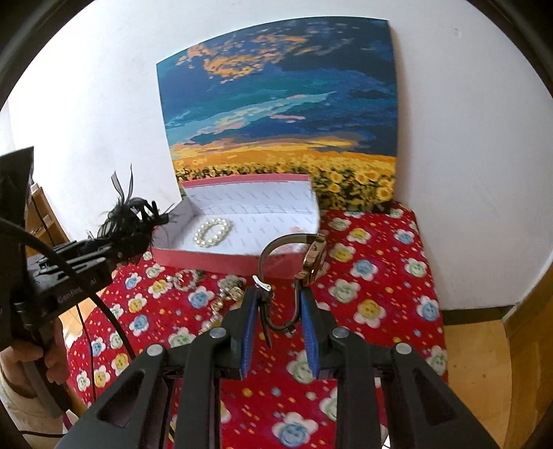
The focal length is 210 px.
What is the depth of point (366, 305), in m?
0.24
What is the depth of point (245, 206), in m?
0.43
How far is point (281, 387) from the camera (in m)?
0.18
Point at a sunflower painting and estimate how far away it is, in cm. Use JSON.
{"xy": [298, 95], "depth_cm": 30.7}
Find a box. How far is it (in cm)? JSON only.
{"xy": [265, 208], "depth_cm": 42.5}
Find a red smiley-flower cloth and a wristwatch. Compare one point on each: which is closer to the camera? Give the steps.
Red smiley-flower cloth: pixel (375, 283), depth ≈ 26.7 cm
Wristwatch: pixel (314, 259), depth ≈ 12.4 cm
Comparison: 12.4 < 26.7
Answer: wristwatch
